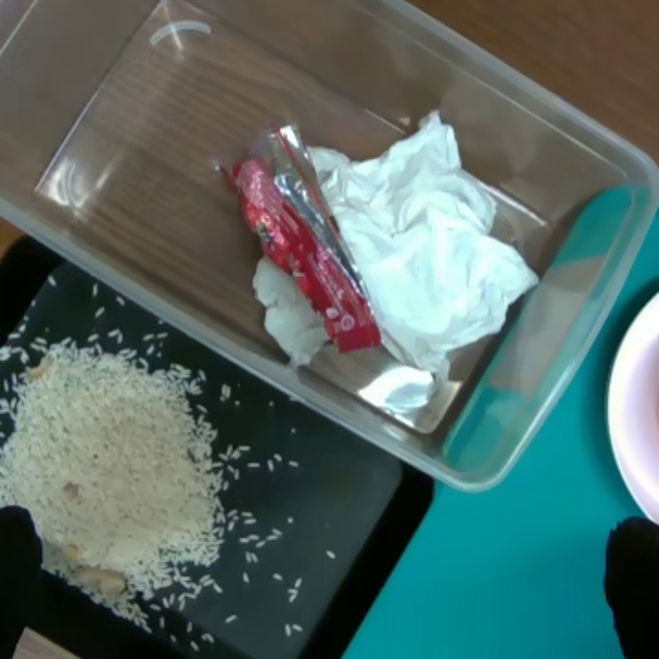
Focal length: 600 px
- Supposing the image were spun a quarter turn four times, would the rice near (114, 467) lie to the left or right of the red wrapper near (306, 238)?
= left
- If a plate must go to the left of both the red wrapper near (306, 238) and the rice near (114, 467) in the image, which one must it go beside, the rice near (114, 467) or the red wrapper near (306, 238)?
= the rice
